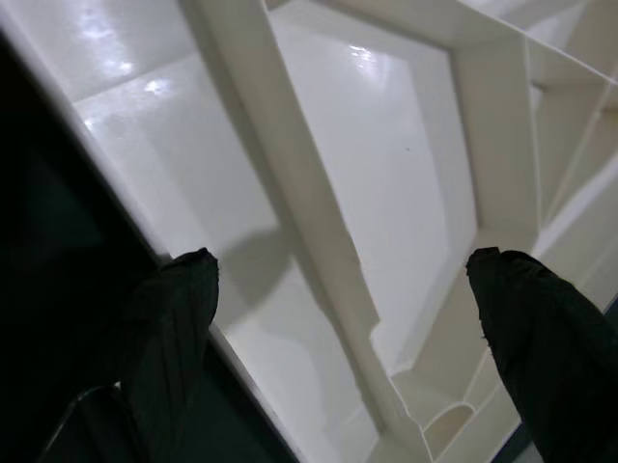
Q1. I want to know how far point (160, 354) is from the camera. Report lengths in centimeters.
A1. 6.7 centimeters

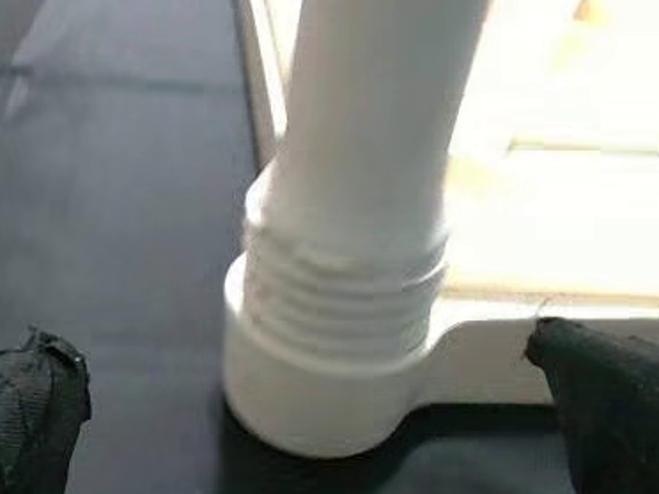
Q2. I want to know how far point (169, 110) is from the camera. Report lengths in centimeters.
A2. 33.6 centimeters

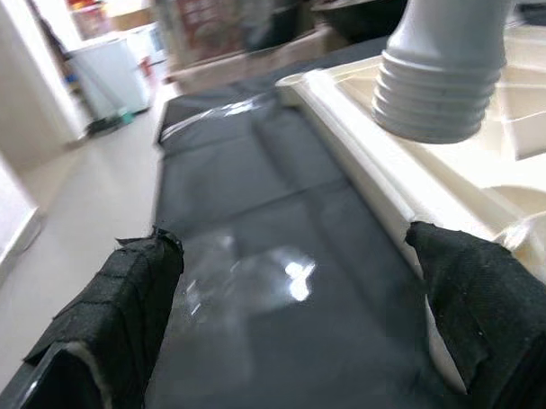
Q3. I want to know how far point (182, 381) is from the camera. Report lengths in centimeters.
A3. 20.0 centimeters

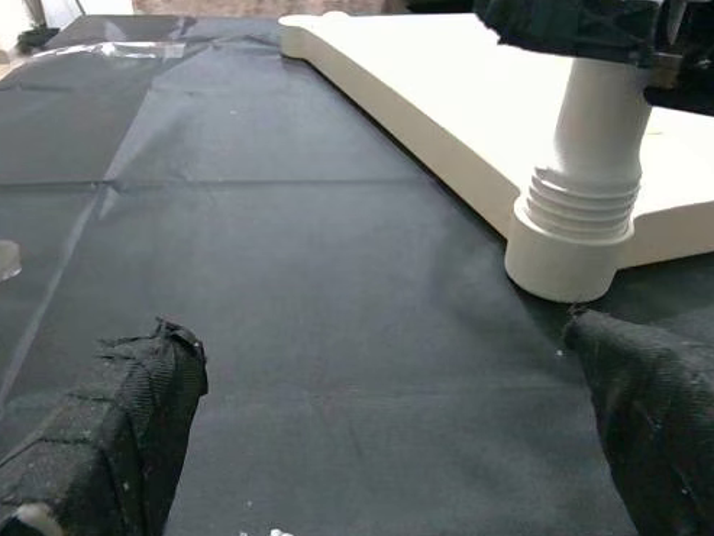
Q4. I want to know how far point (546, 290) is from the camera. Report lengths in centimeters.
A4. 28.2 centimeters

